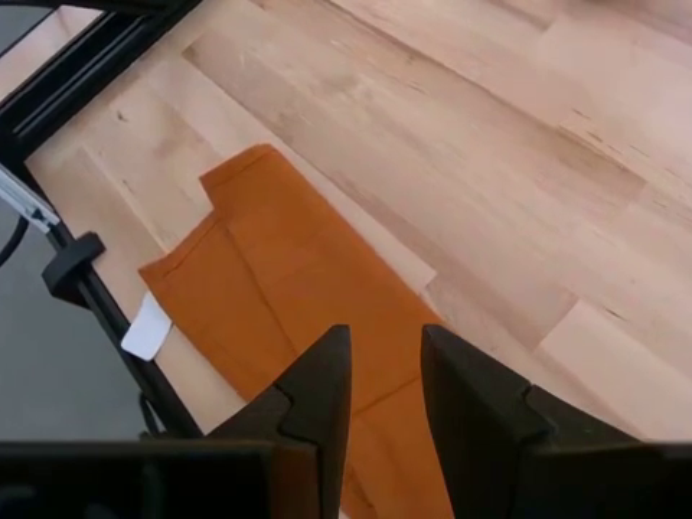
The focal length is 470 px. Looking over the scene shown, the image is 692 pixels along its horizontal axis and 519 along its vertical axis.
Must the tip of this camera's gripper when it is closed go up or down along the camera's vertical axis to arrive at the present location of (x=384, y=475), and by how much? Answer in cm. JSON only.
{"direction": "down", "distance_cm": 11.0}

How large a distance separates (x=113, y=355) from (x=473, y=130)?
354 mm

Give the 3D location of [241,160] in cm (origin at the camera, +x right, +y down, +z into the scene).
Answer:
(-8.6, -8.2, 38.6)

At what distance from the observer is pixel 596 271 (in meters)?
0.298

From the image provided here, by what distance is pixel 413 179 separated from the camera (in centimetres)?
36.1

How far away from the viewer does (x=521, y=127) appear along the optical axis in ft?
1.153

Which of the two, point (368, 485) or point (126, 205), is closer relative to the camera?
point (368, 485)

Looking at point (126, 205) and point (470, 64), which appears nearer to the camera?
point (470, 64)

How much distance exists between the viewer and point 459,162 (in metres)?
0.355

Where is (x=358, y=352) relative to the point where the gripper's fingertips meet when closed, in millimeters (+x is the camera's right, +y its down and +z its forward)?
(-3, 43, 204)

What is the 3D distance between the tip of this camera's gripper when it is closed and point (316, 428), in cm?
5.0

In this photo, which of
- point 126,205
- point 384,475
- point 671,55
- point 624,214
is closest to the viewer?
point 384,475

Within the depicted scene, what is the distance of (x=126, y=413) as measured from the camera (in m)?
0.374

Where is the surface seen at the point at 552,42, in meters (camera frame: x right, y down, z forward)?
(0.167, -0.175, 0.373)

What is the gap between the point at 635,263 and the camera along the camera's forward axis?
29.3cm

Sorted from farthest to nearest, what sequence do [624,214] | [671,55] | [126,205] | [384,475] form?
[126,205]
[671,55]
[624,214]
[384,475]

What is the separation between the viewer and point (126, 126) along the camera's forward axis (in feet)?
1.571

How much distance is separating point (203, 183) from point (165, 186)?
0.234 feet

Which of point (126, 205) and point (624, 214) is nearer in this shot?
point (624, 214)

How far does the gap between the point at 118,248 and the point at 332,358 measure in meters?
0.390

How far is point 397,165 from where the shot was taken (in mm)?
370

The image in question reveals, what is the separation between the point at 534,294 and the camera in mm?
303

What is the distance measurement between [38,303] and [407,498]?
39.5cm

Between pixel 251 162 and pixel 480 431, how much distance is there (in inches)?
13.62

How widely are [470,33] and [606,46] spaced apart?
0.353ft

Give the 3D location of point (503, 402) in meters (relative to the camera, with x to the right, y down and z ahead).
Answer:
(0.023, 0.021, 0.068)

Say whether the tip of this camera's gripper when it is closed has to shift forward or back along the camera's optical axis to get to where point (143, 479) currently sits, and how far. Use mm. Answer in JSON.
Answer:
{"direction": "back", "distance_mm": 74}
